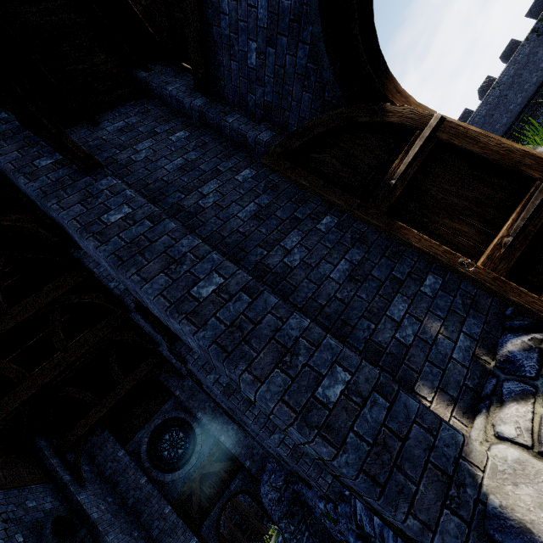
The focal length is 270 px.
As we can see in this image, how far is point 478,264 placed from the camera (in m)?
2.58

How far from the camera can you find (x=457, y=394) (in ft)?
8.54

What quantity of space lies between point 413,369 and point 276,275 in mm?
1725

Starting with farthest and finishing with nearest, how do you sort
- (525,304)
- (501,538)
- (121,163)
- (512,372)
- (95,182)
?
(121,163), (95,182), (512,372), (525,304), (501,538)

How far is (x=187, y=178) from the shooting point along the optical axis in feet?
13.3

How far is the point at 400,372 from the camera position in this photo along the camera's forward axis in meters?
2.68

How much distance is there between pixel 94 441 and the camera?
38.6 ft

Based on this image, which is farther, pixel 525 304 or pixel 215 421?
pixel 215 421

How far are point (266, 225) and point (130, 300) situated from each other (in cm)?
371

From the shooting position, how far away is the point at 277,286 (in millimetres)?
3127

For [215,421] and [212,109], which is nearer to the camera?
[212,109]

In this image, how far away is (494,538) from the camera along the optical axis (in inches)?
71.1

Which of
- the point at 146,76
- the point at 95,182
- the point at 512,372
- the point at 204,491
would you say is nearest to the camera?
the point at 512,372

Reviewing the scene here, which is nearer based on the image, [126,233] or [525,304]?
[525,304]

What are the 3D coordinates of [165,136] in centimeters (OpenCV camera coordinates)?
(-179, -230, 461)

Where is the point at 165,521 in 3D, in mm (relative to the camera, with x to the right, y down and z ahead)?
(-4130, 9692, 10531)

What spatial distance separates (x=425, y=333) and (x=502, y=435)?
1013 mm

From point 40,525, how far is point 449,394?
32.8 ft

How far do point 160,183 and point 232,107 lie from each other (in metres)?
1.99

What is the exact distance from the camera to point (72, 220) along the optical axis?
308cm

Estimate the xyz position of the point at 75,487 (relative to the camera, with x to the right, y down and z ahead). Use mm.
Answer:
(-6183, 6797, 8547)

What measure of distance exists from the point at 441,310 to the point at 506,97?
84.8 feet

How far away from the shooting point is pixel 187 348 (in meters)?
5.19
